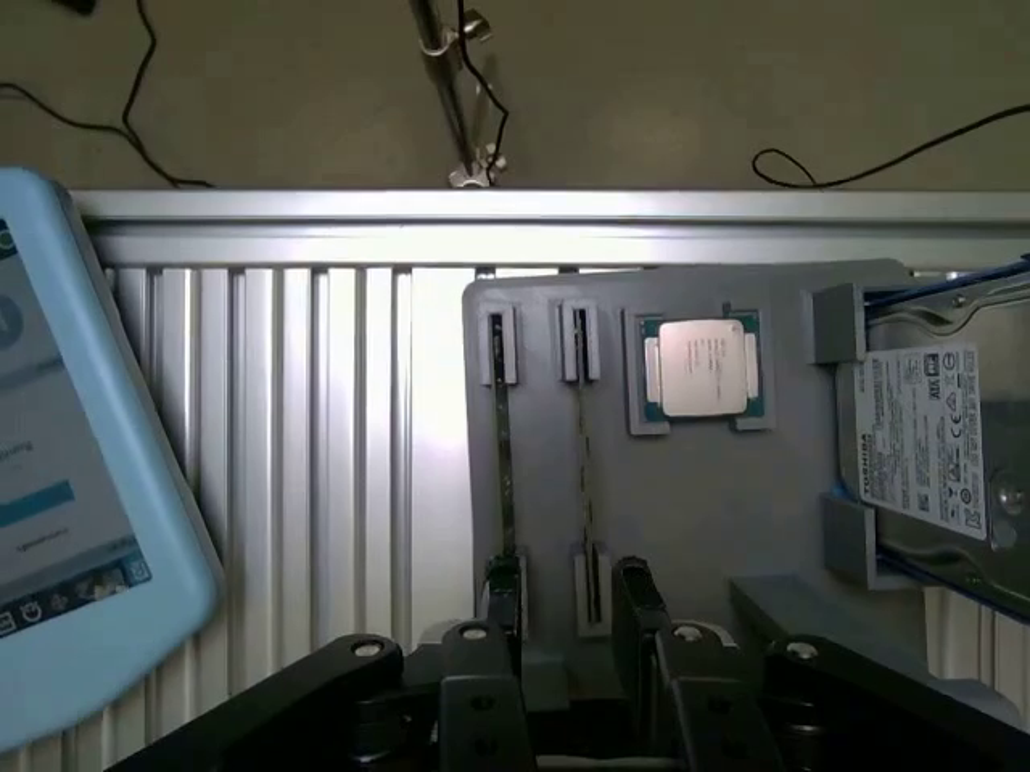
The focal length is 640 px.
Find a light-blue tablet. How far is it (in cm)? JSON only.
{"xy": [108, 563], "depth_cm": 26.4}
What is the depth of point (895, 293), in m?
0.24
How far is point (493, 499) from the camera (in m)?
0.29
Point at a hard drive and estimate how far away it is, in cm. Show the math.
Pixel: (935, 406)
Opposite edges: (933, 287), (933, 581)
Size in pixels = 581 - 287 = 294 px
Real size ≈ 10.3 cm
Distance from the camera = focal length · real size / size in pixels = 640 · 10.3 / 294 = 22.4 cm
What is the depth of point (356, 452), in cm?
29.9
